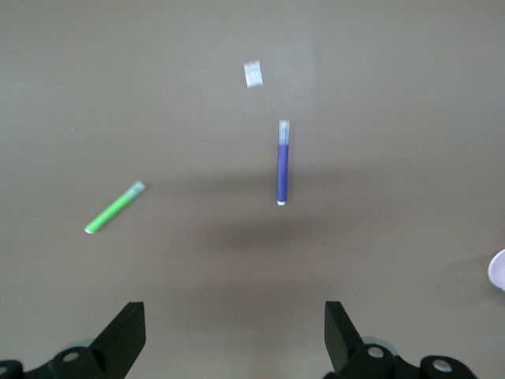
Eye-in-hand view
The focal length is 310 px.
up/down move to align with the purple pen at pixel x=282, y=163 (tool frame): up by 3.2 inches
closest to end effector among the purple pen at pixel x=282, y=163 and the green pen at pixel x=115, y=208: purple pen
